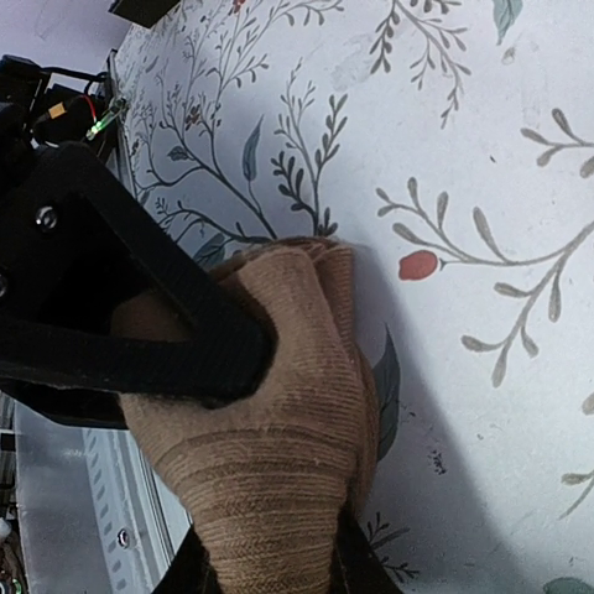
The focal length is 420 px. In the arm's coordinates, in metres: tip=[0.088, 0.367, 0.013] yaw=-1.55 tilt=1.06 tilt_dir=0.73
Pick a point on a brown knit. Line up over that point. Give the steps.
Brown knit: pixel (264, 469)
Going straight down, the gripper lands at: (313, 502)
Gap right in the picture ≈ 0.025 m, after correcting for the viewing angle (in raw pixels, the point is left of the landing spot)
Gap up in the picture ≈ 0.014 m
Picture right, in the arm's axes = (cos(yaw), sin(yaw)) = (cos(-1.55), sin(-1.55)) = (0.021, -1.000)
Picture up, in the arm's axes = (-sin(yaw), cos(yaw)) = (1.000, 0.021)
Move = gap right × picture right + gap up × picture up = 0.025 × (0.021, -1.000) + 0.014 × (1.000, 0.021) = (0.015, -0.025) m
Goal = tip + move = (0.088, 0.367) + (0.015, -0.025) = (0.103, 0.342) m
Distance to move = √(0.015² + (-0.025)²) = 0.029 m
Lined up already (within 0.02 m)? 0.029 ≥ 0.02, so no
